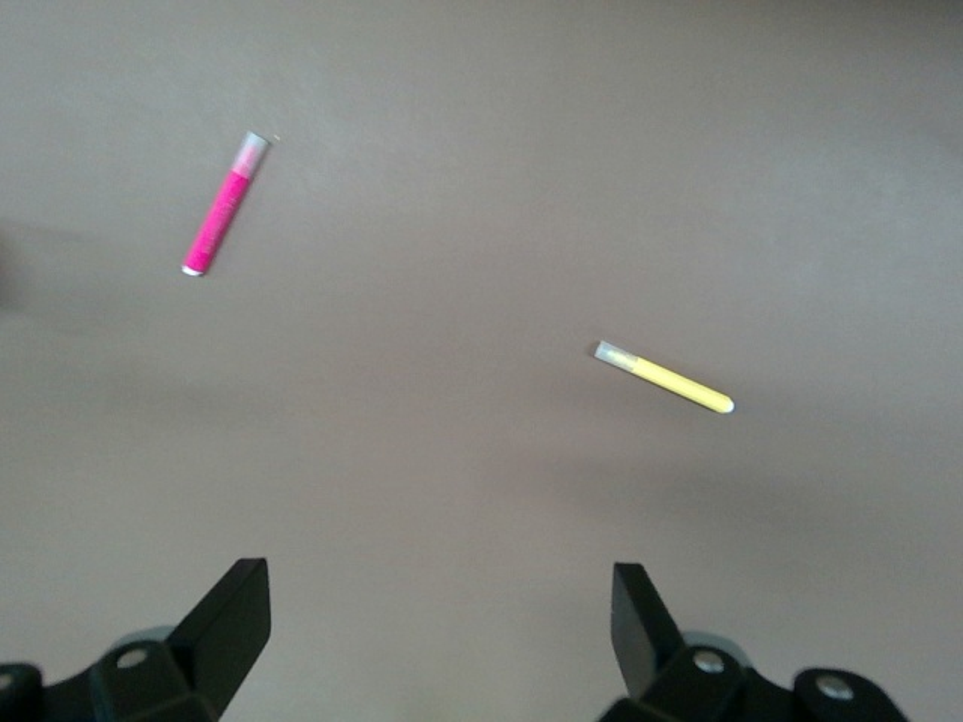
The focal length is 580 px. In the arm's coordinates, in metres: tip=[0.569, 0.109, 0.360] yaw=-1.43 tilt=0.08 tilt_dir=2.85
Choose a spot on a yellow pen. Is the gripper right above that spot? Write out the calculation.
Yellow pen: at (664, 378)
Going straight down, the gripper lands at: (482, 353)
Error right in the picture ≈ 0.161 m
Error up in the picture ≈ -0.023 m
Picture right, in the arm's axes = (cos(yaw), sin(yaw)) = (cos(-1.43), sin(-1.43)) = (0.140, -0.990)
Picture up, in the arm's axes = (-sin(yaw), cos(yaw)) = (0.990, 0.140)
Move = error right × picture right + error up × picture up = 0.161 × (0.140, -0.990) + (-0.023) × (0.990, 0.140) = (0.000, -0.163) m
New position = tip + move = (0.569, 0.109) + (0.000, -0.163) = (0.569, -0.054) m
Length of the move = √(0.000² + (-0.163)²) = 0.163 m
Lined up (within 0.02 m)? 0.163 ≥ 0.02, so no
